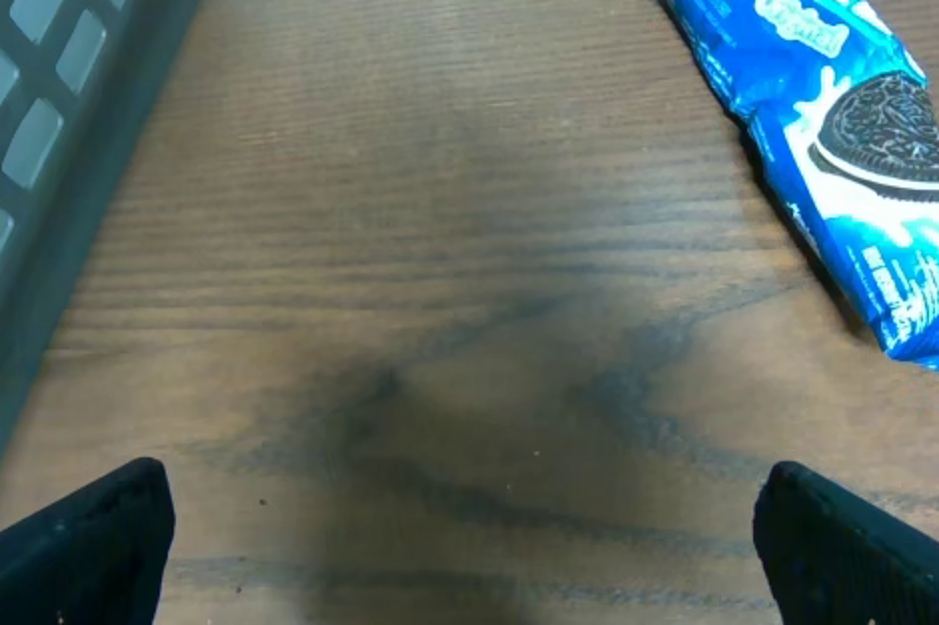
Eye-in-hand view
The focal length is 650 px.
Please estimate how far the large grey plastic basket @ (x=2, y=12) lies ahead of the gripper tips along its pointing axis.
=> 11.0 centimetres.
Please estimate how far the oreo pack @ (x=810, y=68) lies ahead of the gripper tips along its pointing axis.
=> 13.3 centimetres.
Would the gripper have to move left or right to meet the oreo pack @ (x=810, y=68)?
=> Right.
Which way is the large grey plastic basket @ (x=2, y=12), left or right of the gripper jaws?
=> Left.
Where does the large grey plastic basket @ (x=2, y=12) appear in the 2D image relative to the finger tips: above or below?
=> Above.
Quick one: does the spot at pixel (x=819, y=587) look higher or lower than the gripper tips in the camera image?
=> Lower.
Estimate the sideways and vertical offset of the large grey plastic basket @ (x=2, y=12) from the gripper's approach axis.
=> 12.0 centimetres left and 5.8 centimetres up.
